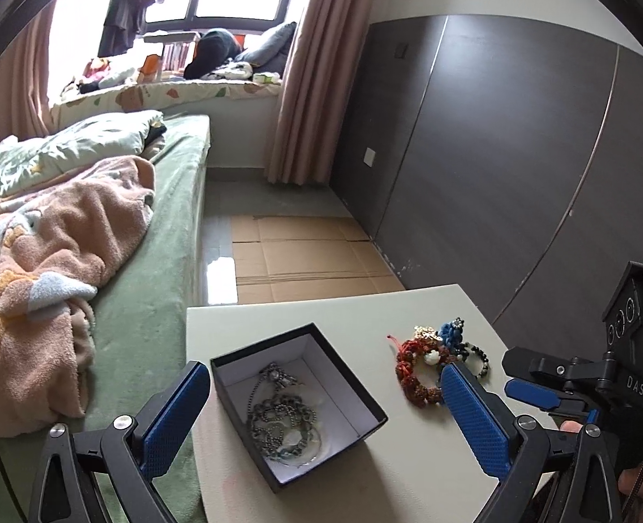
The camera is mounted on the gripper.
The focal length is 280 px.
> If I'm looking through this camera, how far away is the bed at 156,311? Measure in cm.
It's about 28.5 centimeters away.
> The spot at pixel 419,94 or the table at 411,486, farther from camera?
The spot at pixel 419,94 sits farther back.
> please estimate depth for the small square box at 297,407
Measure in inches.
9.1 inches from the camera.
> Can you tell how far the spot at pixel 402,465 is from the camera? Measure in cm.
20.1 centimeters or so.
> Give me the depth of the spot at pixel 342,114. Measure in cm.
148.1 centimeters from the camera.
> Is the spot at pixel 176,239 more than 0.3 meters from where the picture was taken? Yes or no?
yes
